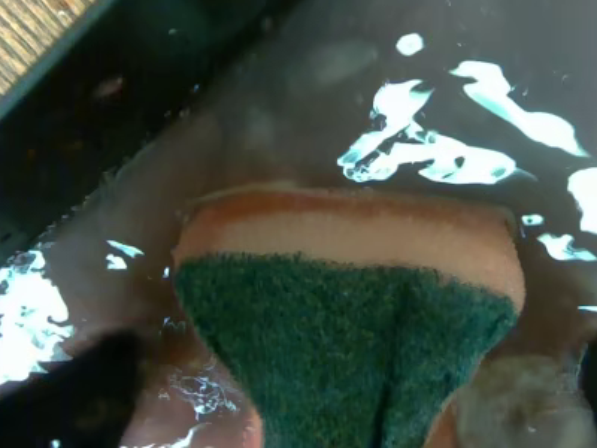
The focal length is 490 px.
Query: How should the TCP move, along its own three axes, to reach the green sponge (cm)?
Result: left: 0.1 cm, up: 1.9 cm and back: 1.7 cm
